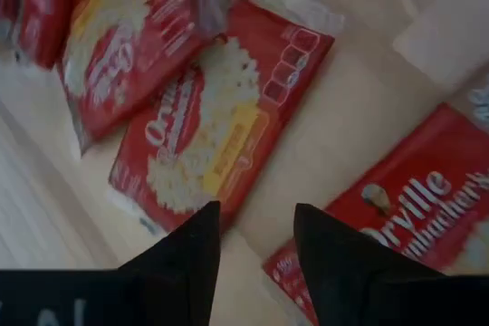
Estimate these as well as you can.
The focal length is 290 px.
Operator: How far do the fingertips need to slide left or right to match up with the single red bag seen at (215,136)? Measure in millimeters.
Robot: Left by 23 mm
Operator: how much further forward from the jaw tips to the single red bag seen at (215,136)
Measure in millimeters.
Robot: 82 mm
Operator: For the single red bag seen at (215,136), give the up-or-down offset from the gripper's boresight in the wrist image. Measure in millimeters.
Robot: Up by 10 mm
